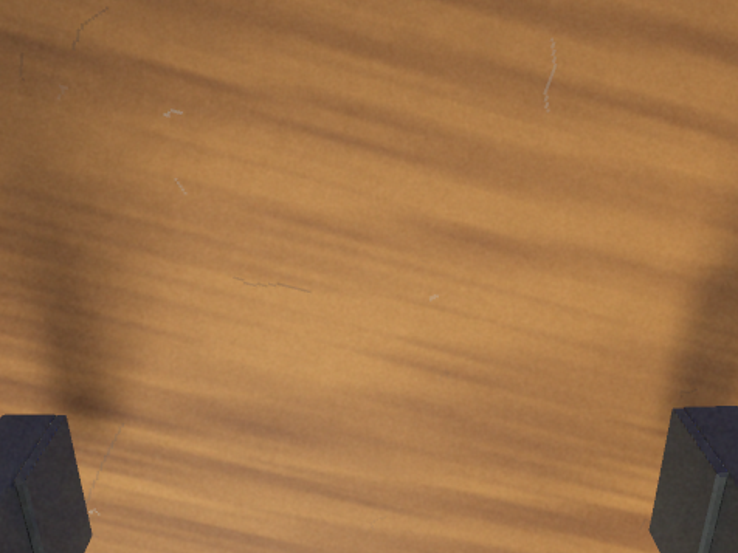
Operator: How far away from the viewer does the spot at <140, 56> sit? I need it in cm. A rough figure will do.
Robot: 10 centimeters
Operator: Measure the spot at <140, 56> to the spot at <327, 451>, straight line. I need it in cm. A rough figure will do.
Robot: 7 centimeters
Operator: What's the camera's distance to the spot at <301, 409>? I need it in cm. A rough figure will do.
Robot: 13 centimeters
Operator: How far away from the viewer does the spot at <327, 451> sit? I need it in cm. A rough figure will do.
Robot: 13 centimeters
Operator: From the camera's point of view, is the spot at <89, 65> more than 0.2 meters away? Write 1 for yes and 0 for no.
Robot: 0
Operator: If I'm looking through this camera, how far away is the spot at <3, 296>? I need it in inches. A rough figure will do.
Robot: 5 inches
